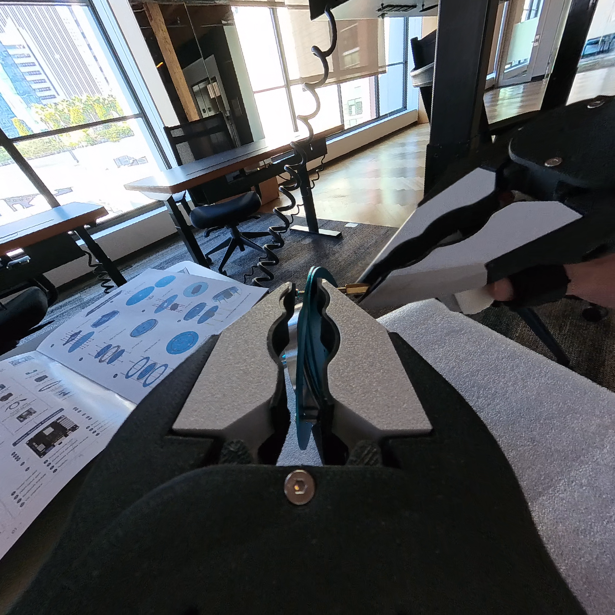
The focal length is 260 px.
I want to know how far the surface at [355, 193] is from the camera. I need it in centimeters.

297cm

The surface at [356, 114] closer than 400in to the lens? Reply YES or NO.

YES

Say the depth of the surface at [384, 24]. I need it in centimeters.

454cm

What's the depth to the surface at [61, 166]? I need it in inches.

96in

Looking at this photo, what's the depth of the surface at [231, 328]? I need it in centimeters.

10cm

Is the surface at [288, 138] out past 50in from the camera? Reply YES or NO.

YES

